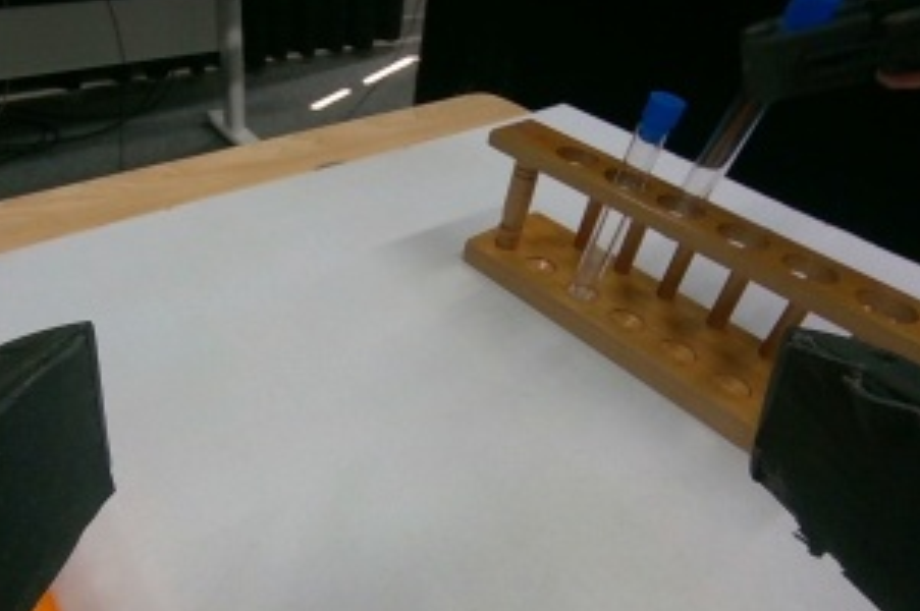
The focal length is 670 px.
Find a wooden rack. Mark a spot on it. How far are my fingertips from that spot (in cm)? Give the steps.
Where the fingertips would meet: at (423, 368), depth: about 11.4 cm
Wooden rack: at (673, 340), depth: about 34.5 cm
Forward = object depth - fingertip depth = 34.5 - 11.4 = 23.1 cm
Right of the fingertips: about 15.0 cm
Down from the fingertips: about 0.1 cm
Straight-line distance = sqrt(forward^2 + right^2 + down^2) = sqrt(23.1^2 + 15.0^2 + 0.1^2) = 27.5 cm
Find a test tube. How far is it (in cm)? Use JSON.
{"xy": [664, 105], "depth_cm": 30.0}
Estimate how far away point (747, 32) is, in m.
0.260
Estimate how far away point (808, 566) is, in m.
0.263
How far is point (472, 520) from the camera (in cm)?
26.6
